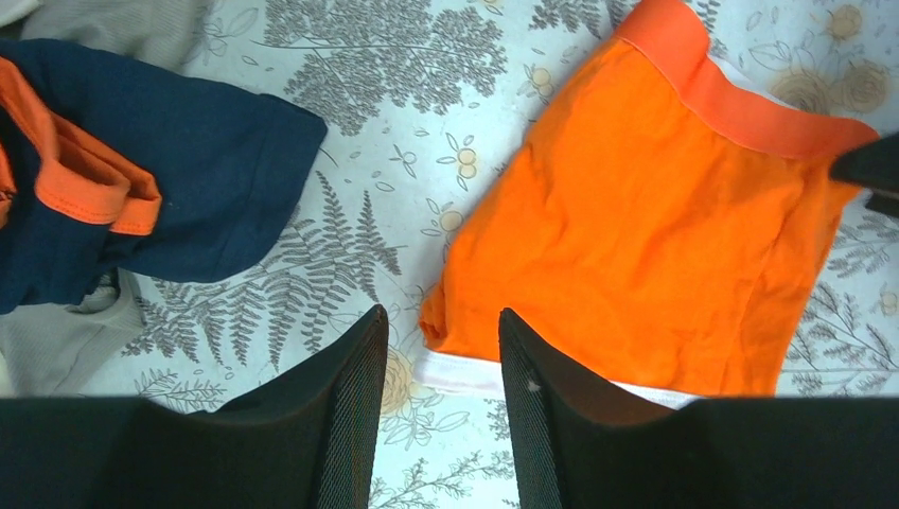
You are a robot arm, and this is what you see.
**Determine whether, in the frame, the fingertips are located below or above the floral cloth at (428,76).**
Below.

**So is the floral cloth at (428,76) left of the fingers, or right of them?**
Left.

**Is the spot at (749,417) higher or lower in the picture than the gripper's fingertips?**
Lower.

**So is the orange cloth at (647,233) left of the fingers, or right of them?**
Right.

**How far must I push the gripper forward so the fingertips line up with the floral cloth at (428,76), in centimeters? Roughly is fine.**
About 16 cm.

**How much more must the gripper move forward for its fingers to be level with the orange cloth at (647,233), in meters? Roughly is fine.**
About 0.08 m.

